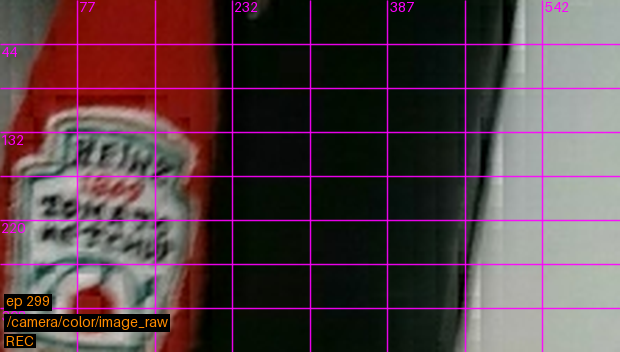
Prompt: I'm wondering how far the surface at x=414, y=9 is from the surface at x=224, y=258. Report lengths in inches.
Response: 4.9 inches

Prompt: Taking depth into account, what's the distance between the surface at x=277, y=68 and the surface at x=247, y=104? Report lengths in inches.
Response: 0.7 inches

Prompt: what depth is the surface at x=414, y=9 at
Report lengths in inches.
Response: 13.6 inches

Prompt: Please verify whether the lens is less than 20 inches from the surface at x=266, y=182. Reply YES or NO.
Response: YES

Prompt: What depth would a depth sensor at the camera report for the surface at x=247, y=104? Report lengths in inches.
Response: 13.5 inches

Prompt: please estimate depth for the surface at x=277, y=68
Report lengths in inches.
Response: 13.4 inches

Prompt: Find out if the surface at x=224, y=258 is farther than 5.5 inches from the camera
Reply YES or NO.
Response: YES

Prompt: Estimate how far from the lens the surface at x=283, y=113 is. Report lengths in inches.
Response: 13.6 inches

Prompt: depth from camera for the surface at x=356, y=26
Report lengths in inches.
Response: 13.5 inches

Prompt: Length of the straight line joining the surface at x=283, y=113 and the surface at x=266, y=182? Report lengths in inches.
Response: 1.1 inches

